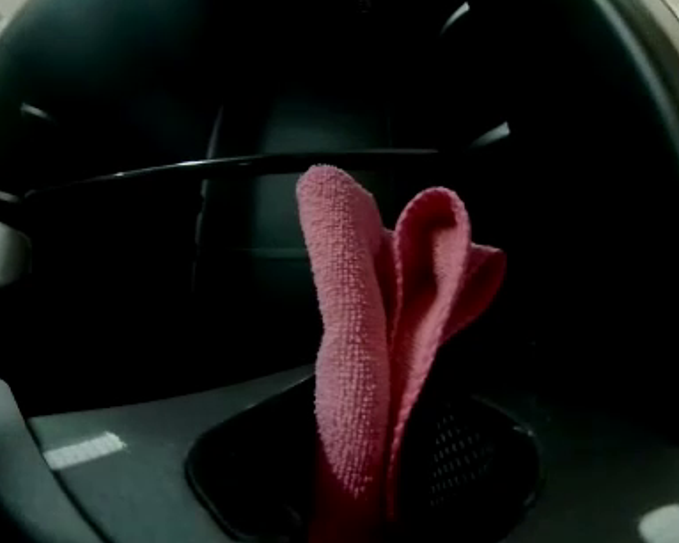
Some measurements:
viewer distance to the point at [415, 222] (inches)	3
the point at [174, 119] to the point at [383, 336] straight line (inches)	17
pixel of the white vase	not in frame
